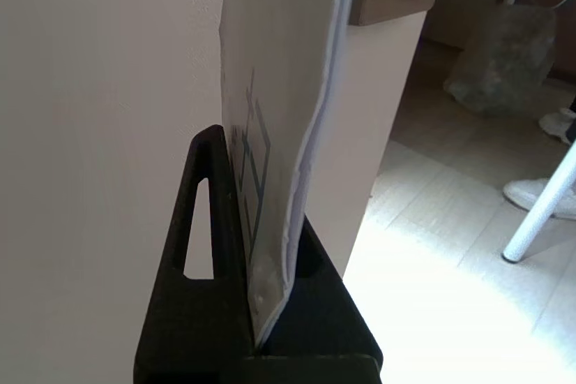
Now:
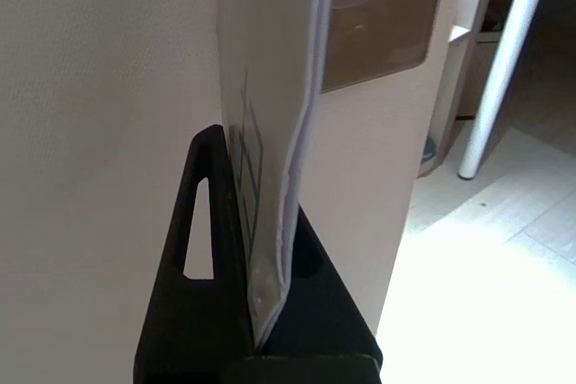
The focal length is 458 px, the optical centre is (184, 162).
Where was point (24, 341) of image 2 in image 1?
[160, 217]
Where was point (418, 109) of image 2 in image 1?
[408, 49]
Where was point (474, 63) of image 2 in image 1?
hidden
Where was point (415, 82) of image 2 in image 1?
[410, 29]
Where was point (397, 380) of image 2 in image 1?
hidden
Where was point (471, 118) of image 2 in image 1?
hidden
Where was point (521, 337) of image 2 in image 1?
[411, 294]
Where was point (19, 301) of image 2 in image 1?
[173, 174]
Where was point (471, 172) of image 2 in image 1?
hidden
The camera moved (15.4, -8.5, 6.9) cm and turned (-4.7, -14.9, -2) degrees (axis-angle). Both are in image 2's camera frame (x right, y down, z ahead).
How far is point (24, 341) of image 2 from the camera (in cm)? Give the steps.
Same point in image 1: (160, 217)
Lens distortion: small
Corrected for the turn = (160, 217) rotated by (4.7, 14.9, 2) degrees = (279, 181)
Disparity in x = 279 - 24 = 255 px
Pixels from centre = 279 - 184 = 95 px
Depth = (focal length * move right - pixels from centre * move ahead) / disparity = (458 * 15.4 - 95 * 6.9) / 255 = (7053.2 - 655.5) / 255 = 6397.7 / 255 = 25.1 cm
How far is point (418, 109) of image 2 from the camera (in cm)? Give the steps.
Same point in image 1: (408, 49)
Lens distortion: small
Corrected for the turn = (408, 49) rotated by (4.7, 14.9, 2) degrees = (597, -6)
Disparity in x = 597 - 418 = 179 px
Pixels from centre = 597 - 184 = 413 px
Depth = (focal length * move right - pixels from centre * move ahead) / disparity = (458 * 15.4 - 413 * 6.9) / 179 = (7053.2 - 2849.7) / 179 = 4203.5 / 179 = 23.5 cm
